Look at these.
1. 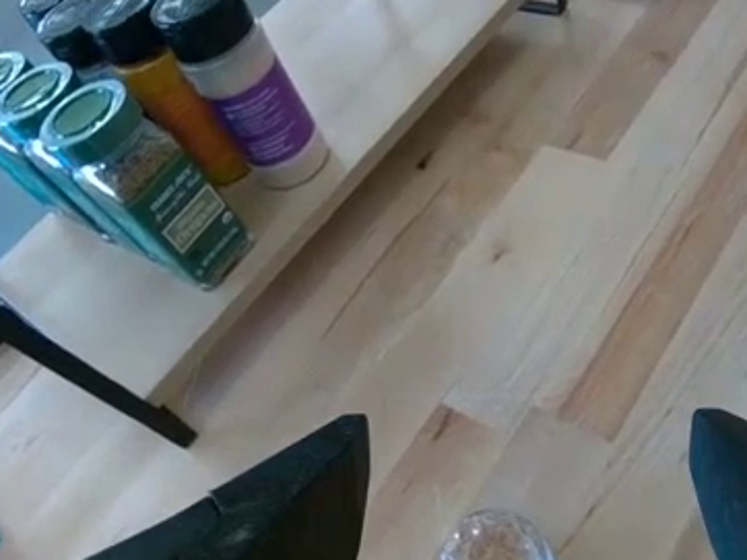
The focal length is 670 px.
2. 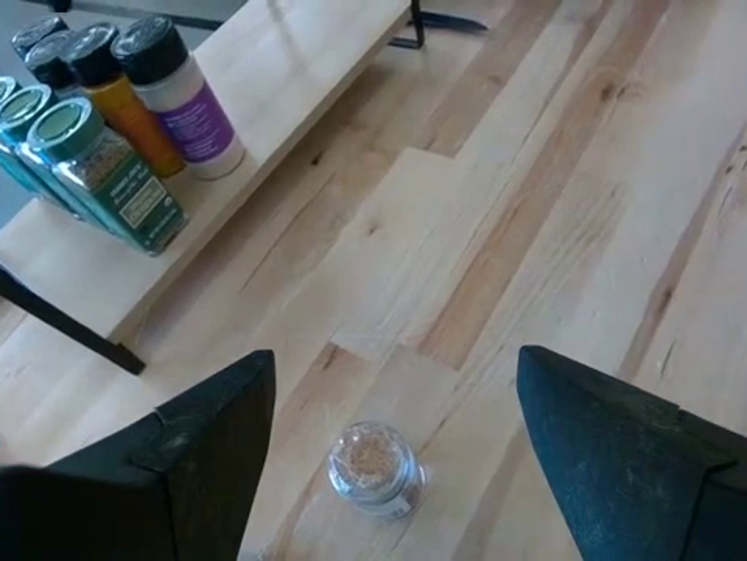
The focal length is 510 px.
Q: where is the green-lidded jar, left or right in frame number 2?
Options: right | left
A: left
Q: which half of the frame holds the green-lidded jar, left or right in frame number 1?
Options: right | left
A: left
